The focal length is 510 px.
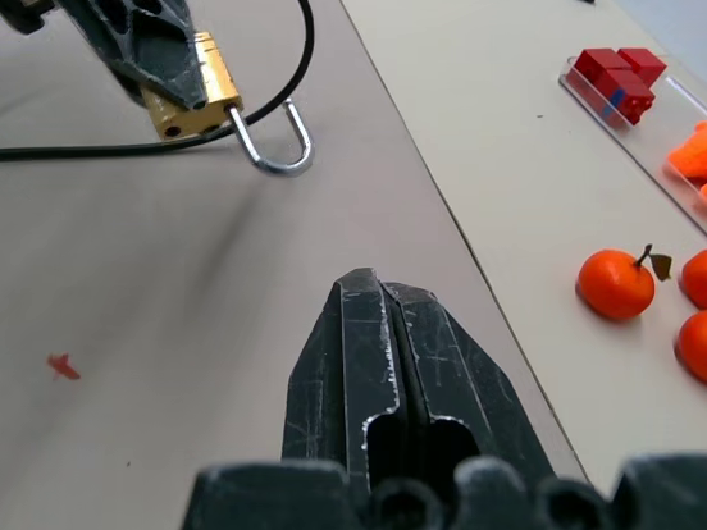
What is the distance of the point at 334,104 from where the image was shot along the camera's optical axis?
1.179 ft

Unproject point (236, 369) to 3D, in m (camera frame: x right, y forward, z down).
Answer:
(-0.051, 0.220, 0.046)

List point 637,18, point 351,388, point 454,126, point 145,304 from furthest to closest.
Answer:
1. point 637,18
2. point 454,126
3. point 145,304
4. point 351,388

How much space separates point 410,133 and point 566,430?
21.7cm

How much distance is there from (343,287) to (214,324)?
162mm

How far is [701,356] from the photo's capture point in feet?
0.910

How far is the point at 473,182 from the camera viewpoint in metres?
0.345

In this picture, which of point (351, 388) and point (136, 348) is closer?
point (351, 388)

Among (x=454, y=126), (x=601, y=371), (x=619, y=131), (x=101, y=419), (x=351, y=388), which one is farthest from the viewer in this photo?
(x=619, y=131)

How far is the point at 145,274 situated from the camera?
23.7cm

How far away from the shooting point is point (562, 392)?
259 mm

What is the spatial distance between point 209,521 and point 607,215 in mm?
374

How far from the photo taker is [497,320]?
10.90 inches

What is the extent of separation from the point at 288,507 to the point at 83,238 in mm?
233

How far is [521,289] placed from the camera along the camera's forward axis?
0.294m

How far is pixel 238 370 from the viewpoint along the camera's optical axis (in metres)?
0.220

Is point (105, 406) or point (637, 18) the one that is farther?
point (637, 18)

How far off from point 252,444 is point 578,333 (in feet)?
0.618

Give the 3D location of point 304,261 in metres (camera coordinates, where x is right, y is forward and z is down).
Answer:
(-0.026, 0.266, -0.002)

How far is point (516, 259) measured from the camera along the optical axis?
1.015 feet

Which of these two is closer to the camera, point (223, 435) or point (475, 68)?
point (223, 435)

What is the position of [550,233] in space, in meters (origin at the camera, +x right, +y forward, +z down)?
(0.128, 0.332, -0.020)

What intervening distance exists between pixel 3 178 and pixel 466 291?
0.816 ft
